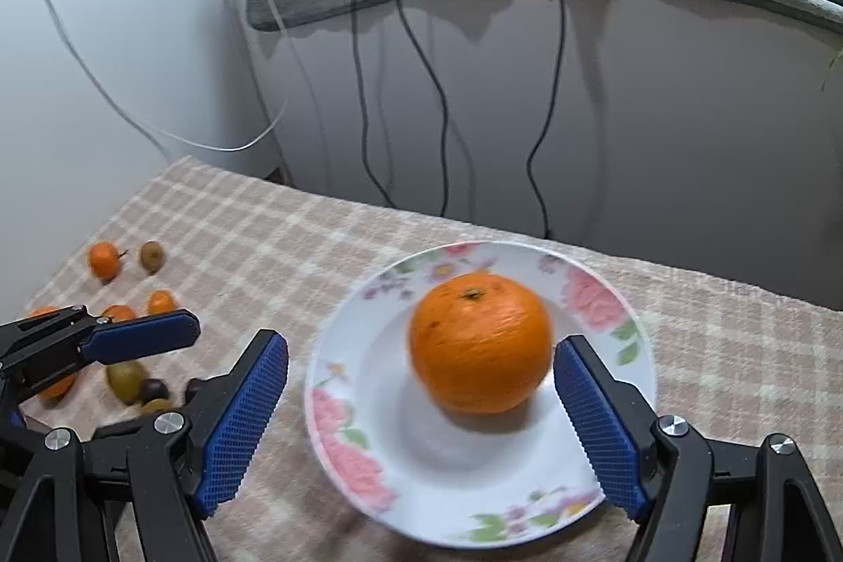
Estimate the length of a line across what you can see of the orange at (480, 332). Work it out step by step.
Real size ≈ 7.0 cm
Edges: (480, 271), (480, 416)
Size in the image = 416 − 271 = 145 px
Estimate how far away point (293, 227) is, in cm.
34.7
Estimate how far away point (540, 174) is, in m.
0.471
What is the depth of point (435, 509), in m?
0.155
